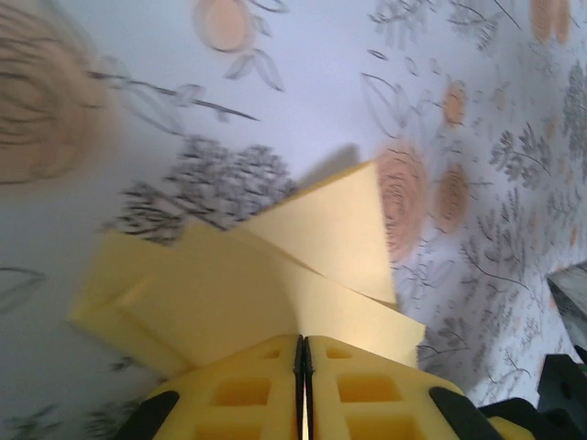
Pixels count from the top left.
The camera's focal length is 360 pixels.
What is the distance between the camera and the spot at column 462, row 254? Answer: The spot at column 462, row 254 lies at roughly 16 cm from the camera.
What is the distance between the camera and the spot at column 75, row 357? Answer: The spot at column 75, row 357 lies at roughly 6 cm from the camera.
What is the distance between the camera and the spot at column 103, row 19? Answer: The spot at column 103, row 19 lies at roughly 6 cm from the camera.
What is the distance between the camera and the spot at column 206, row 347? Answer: The spot at column 206, row 347 lies at roughly 8 cm from the camera.
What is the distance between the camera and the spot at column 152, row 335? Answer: The spot at column 152, row 335 lies at roughly 7 cm from the camera.
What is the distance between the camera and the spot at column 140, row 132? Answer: The spot at column 140, row 132 lies at roughly 6 cm from the camera.
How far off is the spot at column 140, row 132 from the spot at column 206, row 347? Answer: Between the spot at column 206, row 347 and the spot at column 140, row 132, the distance is 5 cm.
